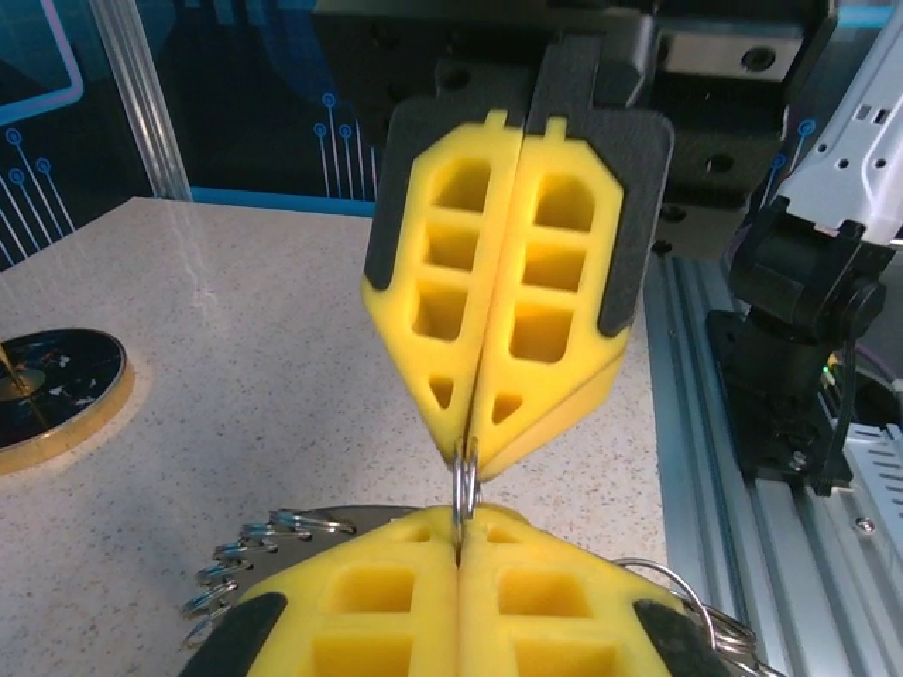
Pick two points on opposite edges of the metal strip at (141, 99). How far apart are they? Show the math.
Physical size ≈ 5.0 cm
Edge pixels: (125, 105), (161, 93)
Size in pixels = √((161 - 125)² + (105 - 93)²) = 38 px
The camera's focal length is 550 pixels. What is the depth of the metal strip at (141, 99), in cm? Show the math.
Distance = focal length · physical size / size in pixels = 550 · 5.0 / 38 = 72.4 cm
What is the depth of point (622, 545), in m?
0.334
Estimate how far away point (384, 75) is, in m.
0.122
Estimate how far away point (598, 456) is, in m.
0.391
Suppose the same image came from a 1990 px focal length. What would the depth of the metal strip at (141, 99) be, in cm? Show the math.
Distance = focal length · physical size / size in pixels = 1990 · 5.0 / 38 = 261.8 cm
